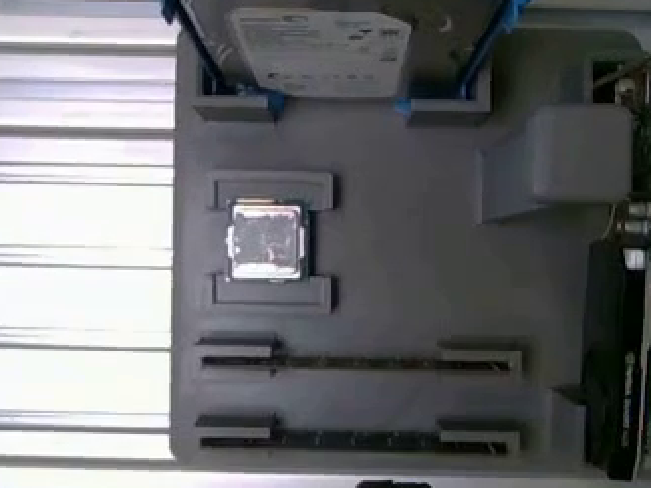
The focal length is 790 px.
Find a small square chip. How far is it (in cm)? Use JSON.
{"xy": [266, 237], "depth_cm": 35.1}
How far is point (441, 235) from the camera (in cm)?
36.2
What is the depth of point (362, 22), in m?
0.254
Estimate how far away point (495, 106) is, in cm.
36.2
